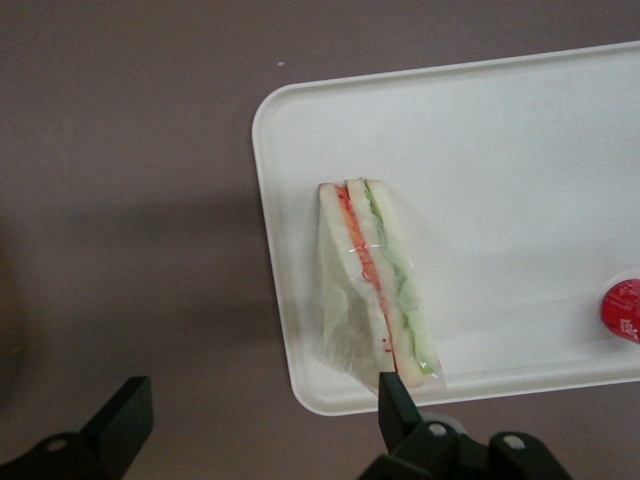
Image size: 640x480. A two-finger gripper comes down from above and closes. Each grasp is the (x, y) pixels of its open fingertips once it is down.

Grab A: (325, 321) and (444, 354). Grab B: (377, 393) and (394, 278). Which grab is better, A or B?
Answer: A

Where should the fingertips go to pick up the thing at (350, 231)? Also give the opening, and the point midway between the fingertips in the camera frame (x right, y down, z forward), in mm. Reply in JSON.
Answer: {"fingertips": [[318, 346], [392, 388]], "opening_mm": 60, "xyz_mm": [22, 83, 263]}

